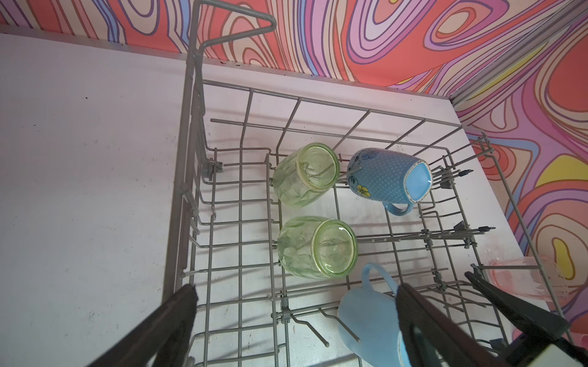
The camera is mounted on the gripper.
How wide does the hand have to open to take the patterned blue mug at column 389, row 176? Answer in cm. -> 7.3 cm
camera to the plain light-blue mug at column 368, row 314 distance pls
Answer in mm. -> 262 mm
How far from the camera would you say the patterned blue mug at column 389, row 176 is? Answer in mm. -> 281 mm
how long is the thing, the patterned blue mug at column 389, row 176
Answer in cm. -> 11.6 cm
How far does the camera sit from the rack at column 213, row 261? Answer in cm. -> 31.1 cm
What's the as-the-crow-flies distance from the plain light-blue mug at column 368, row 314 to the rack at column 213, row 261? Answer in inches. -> 9.0 in
